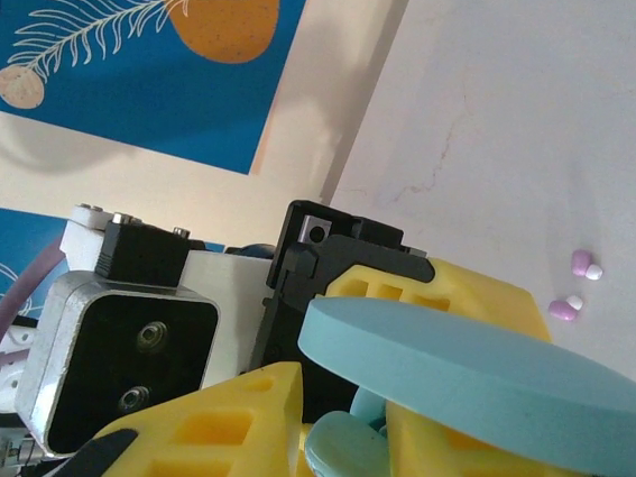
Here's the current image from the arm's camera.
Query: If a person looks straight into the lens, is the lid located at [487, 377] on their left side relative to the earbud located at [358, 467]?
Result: yes
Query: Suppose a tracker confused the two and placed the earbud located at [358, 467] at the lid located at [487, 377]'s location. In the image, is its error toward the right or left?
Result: right
